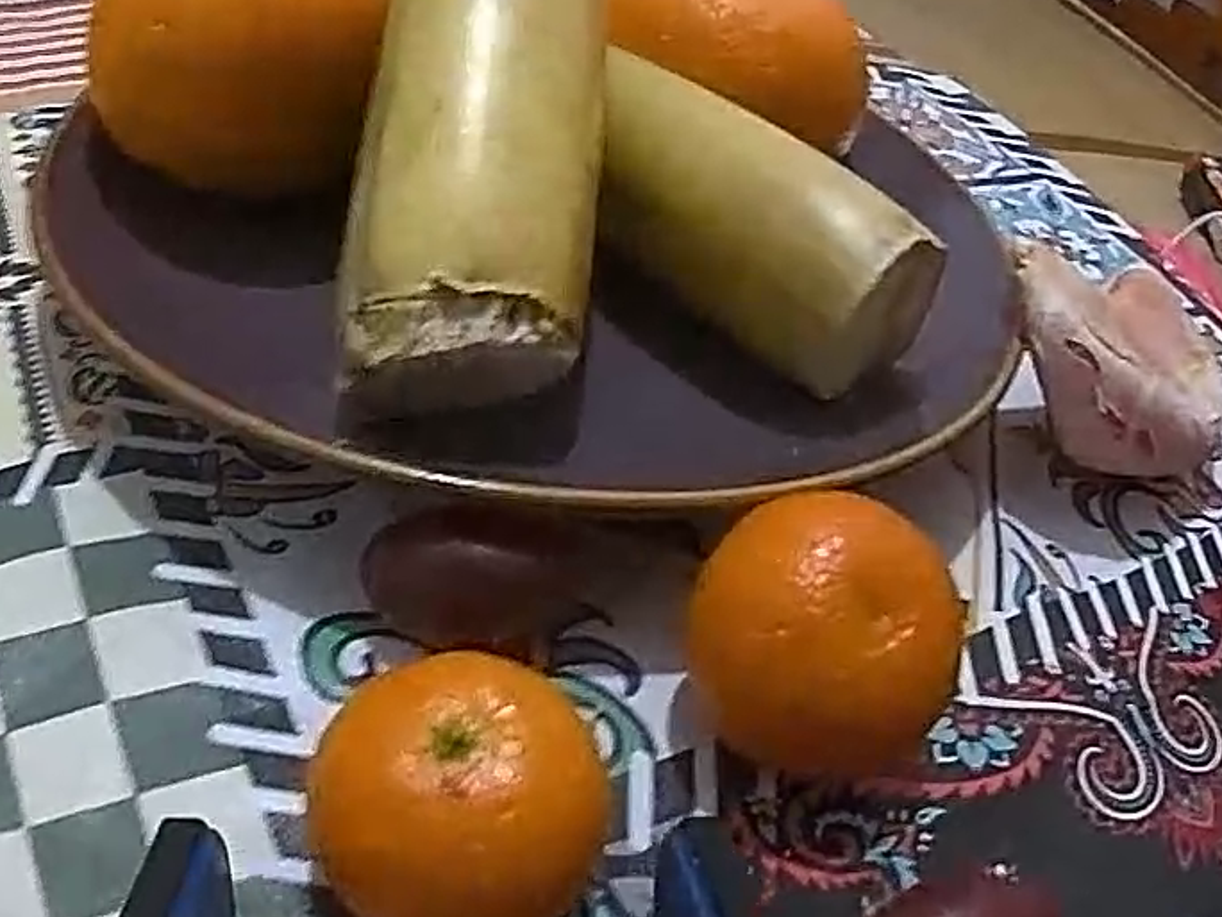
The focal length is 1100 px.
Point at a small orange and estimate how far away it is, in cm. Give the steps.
Position in the image: (461, 799)
Edge pixels: (351, 695), (565, 908)
Size in the image = √((565 − 351)² + (908 − 695)²) = 302 px
Real size ≈ 3.2 cm
Depth = focal length × real size ÷ size in the image = 1100 × 3.2 ÷ 302 = 11.7 cm
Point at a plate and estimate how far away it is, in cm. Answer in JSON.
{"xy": [213, 299], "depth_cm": 18.5}
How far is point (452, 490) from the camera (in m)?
0.141
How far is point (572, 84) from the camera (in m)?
0.157
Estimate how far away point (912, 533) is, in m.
0.131
